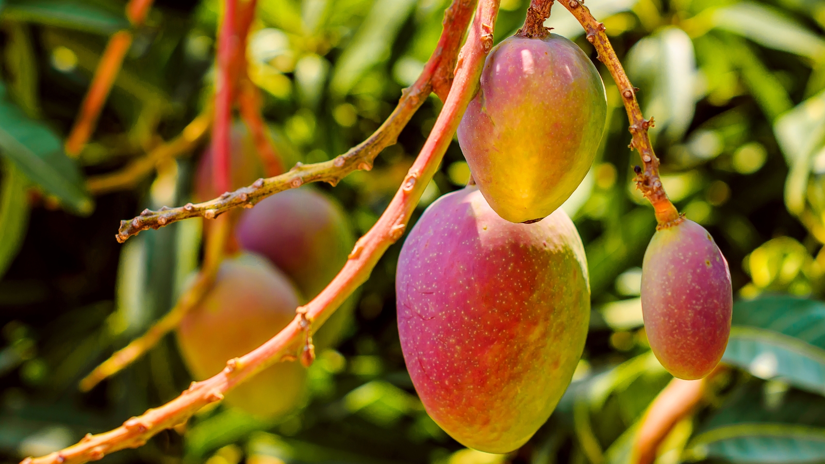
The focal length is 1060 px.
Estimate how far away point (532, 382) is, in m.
0.456
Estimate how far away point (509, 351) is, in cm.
45.0
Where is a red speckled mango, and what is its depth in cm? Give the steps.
Position in the image: (492, 318)
Opposite edges: (477, 190), (499, 452)
Size in pixels = √((499 - 477)² + (452 - 190)²) = 263 px
Actual size ≈ 11.3 cm
Distance = focal length × actual size / size in pixels = 1060 × 11.3 / 263 = 45.5 cm
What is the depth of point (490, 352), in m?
0.449
